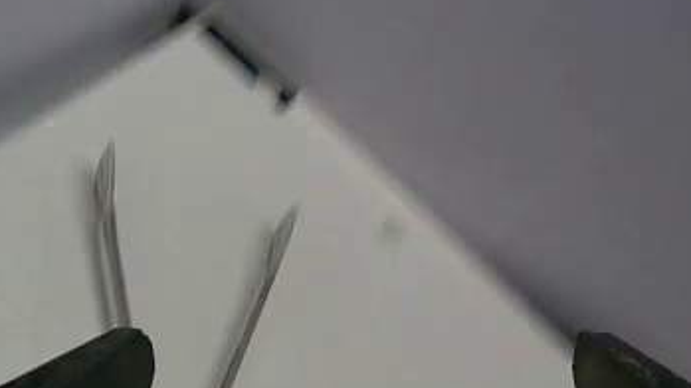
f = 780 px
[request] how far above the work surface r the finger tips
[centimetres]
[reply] about 37.4 centimetres
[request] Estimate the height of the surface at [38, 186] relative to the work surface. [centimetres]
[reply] about 0.0 centimetres
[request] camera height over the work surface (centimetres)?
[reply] about 48.8 centimetres
